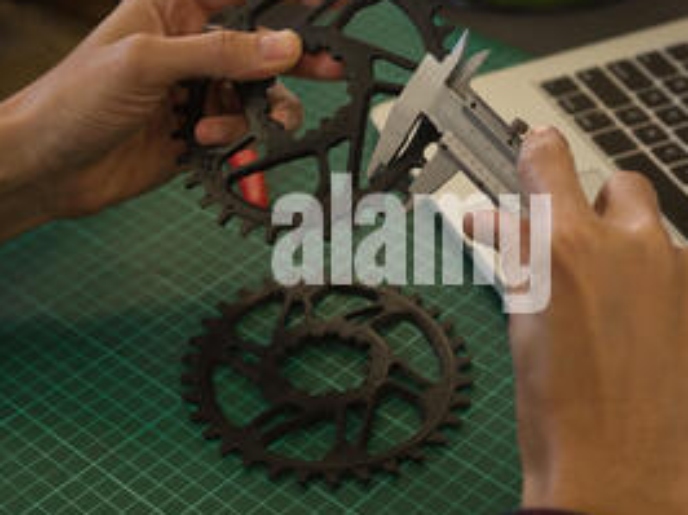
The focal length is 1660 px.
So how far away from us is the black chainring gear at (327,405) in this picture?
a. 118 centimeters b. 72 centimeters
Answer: b. 72 centimeters
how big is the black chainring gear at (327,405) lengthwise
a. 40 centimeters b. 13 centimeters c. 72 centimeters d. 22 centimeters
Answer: b. 13 centimeters
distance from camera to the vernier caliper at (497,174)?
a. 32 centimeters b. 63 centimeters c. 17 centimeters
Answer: b. 63 centimeters
